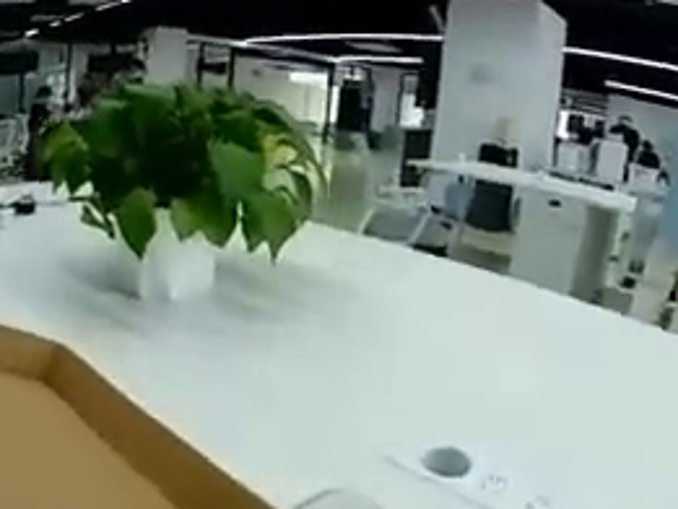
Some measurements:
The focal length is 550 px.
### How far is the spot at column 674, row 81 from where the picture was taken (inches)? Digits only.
213.2

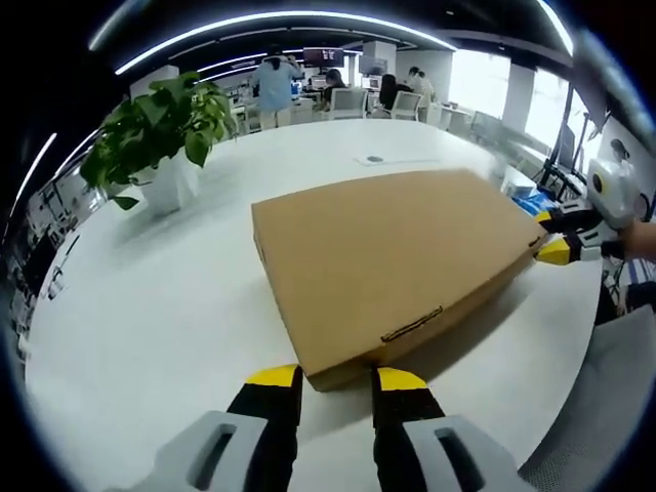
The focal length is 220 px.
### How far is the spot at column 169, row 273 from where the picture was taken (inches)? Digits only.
9.7

